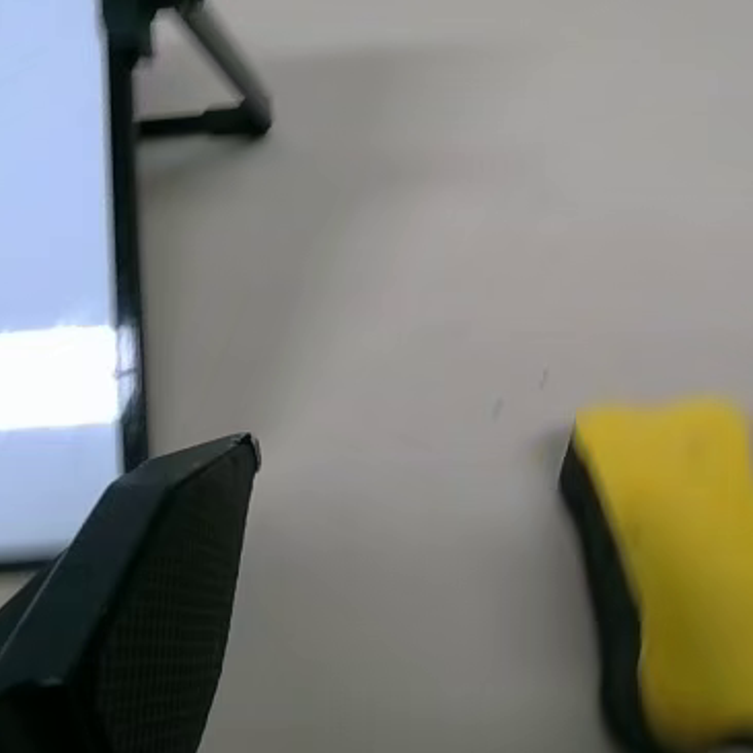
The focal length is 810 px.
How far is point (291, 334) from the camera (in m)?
0.21
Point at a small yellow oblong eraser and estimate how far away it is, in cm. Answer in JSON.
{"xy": [696, 564], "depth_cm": 15.4}
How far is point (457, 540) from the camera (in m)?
0.18
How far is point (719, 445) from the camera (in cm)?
17.1
